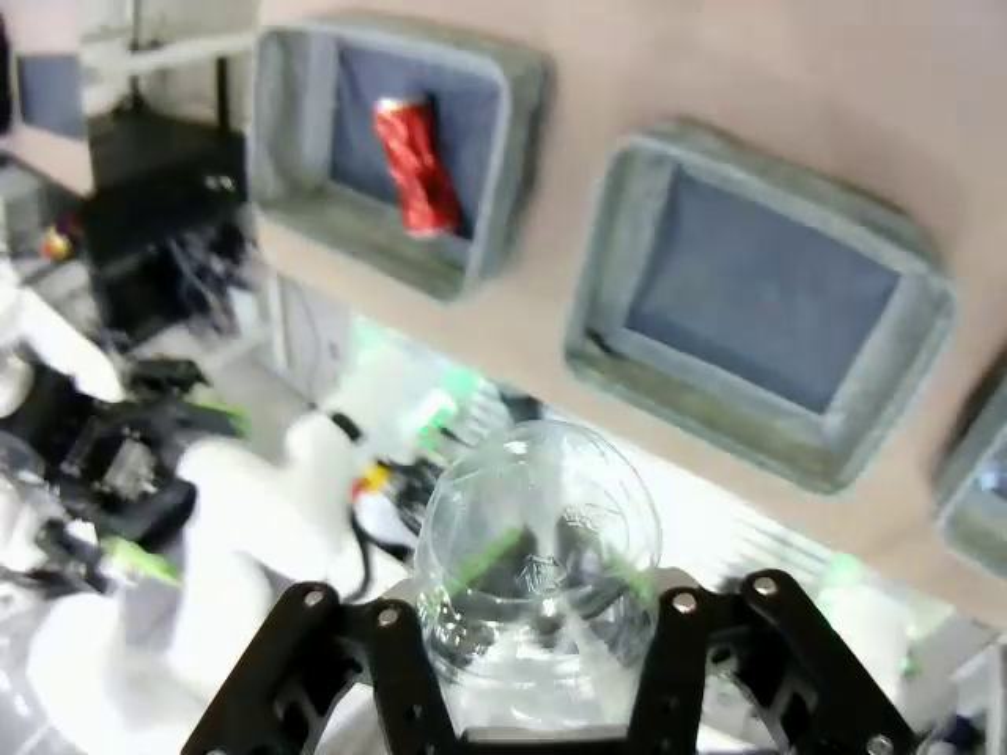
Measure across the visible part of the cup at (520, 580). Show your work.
Real size: about 5.1 cm
Endpoints: (411, 580), (660, 580)
Size in pixels = 660 - 411 = 249 px
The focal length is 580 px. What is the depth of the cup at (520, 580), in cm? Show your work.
Distance = focal length * real size / size in pixels = 580 * 5.1 / 249 = 11.9 cm
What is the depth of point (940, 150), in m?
0.314
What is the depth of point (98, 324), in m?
2.190
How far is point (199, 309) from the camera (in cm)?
252.4
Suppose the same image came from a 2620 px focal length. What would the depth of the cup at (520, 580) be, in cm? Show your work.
Distance = focal length * real size / size in pixels = 2620 * 5.1 / 249 = 53.7 cm
